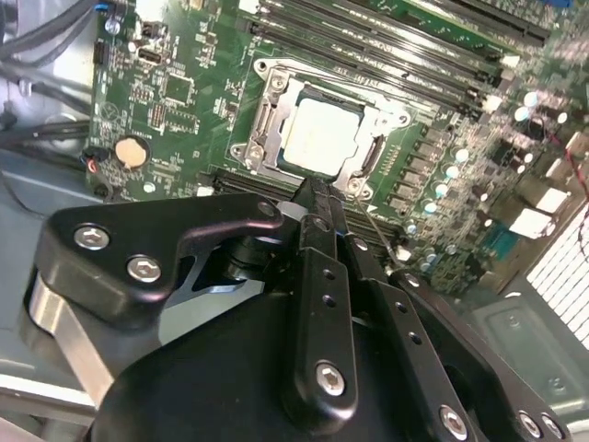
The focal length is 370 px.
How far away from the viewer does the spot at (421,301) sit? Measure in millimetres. About 108 millimetres.
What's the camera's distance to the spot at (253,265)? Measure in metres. About 0.110 metres.
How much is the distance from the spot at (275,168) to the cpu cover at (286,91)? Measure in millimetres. About 50 millimetres.
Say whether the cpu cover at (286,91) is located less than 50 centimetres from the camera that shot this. Yep.
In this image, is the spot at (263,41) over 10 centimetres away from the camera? Yep.
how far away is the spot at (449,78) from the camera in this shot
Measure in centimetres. About 21.8 centimetres.
